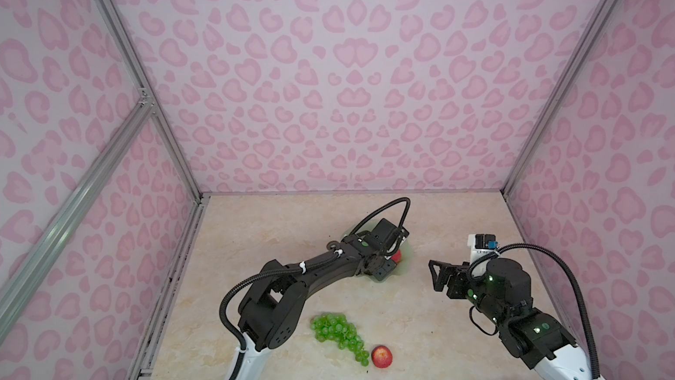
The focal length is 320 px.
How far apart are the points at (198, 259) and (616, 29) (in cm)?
129.4
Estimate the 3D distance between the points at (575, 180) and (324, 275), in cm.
81.8
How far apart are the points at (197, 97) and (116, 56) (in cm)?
21.1
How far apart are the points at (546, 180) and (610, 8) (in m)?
0.472
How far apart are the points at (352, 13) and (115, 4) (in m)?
0.577
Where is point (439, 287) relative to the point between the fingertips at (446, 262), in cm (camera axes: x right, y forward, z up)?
-4.2, -7.5, -4.3
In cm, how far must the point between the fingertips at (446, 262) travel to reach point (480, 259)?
14.2
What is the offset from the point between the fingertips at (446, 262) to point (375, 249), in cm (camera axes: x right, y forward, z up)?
-17.6, -6.5, 3.7
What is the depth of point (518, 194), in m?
1.207
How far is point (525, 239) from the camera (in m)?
1.144
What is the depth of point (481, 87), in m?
0.962
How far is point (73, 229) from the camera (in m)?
0.655
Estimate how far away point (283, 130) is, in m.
1.073
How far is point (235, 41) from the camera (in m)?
0.865
